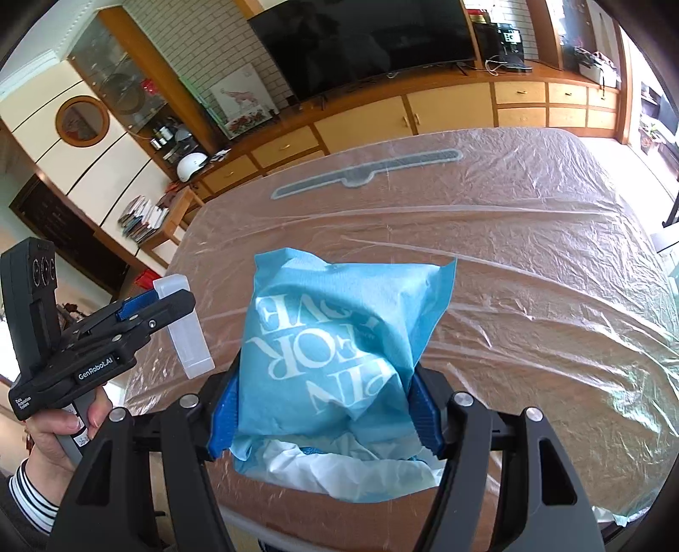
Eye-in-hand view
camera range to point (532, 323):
14.6 cm
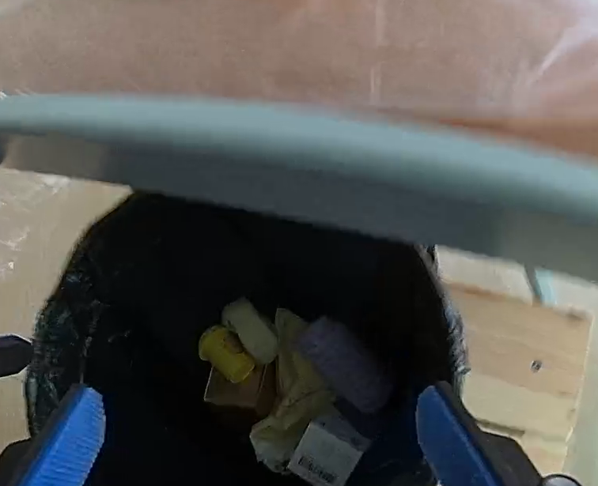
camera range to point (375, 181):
10.6 cm
